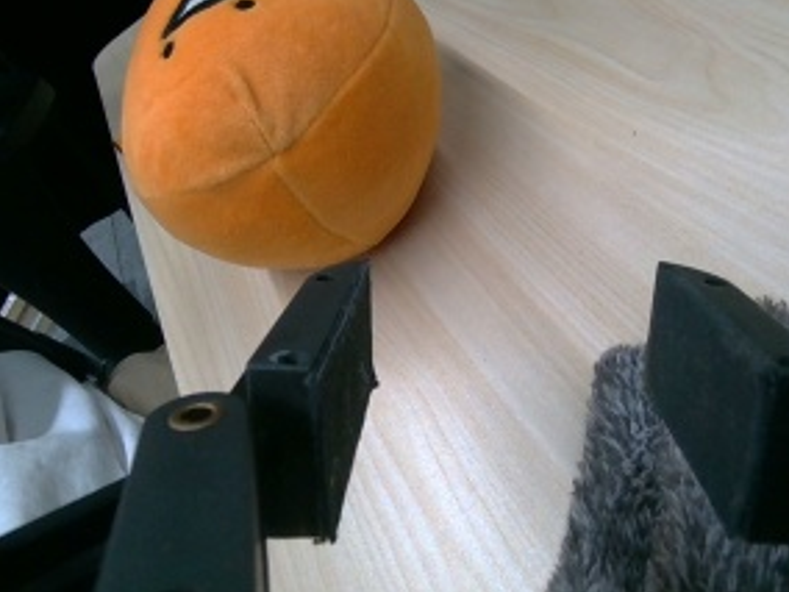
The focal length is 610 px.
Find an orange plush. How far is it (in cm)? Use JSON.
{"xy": [281, 101], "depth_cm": 17.5}
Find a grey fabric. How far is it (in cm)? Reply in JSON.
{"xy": [670, 560], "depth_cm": 10.9}
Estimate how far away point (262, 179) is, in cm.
18.2
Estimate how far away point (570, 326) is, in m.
0.192
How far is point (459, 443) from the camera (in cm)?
18.6
